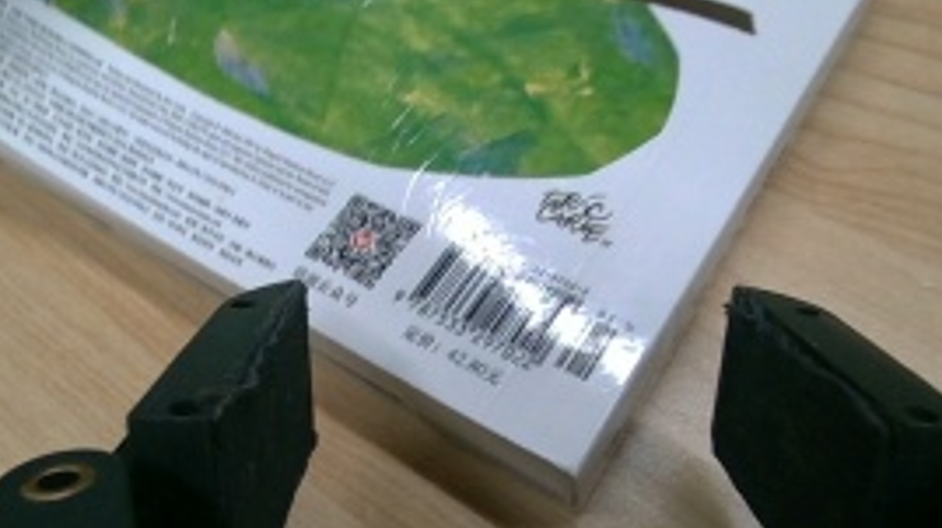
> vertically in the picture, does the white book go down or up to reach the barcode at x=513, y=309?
down
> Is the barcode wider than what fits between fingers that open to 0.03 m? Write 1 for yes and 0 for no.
0
